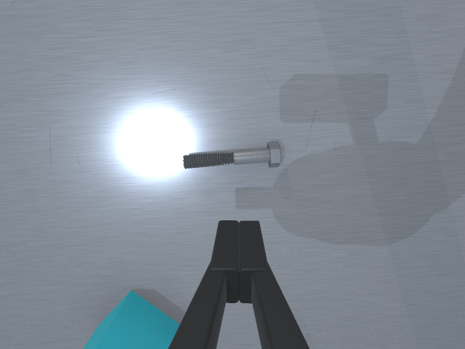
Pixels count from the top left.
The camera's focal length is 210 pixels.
**you need to point at the bolt near [237, 157] - up or down in your camera picture?**
up

**Where do I need to move, side to side and up and down, to be pointing at the spot at pixel [217, 189], in mm? Leave out the unit. Positive means right and down.**
(-16, -7)

**How far must the arm move sideways so the gripper is aligned with the spot at pixel [29, 8], in mm? Leave out the unit. Count right as positive.**
-132

**on the wrist cam picture how far up or down is the spot at pixel [29, 8] from where the fingers aim
In mm, please. Leave out the unit. Positive means down.**
-125

**How far is the fingertip position from the spot at pixel [236, 63], in mm? Leave out the unit.**
108

**Along the line the hand is pointing, how far ahead of the fingertips does the bolt near [237, 157] lie, in mm? Leave out the unit.**
38

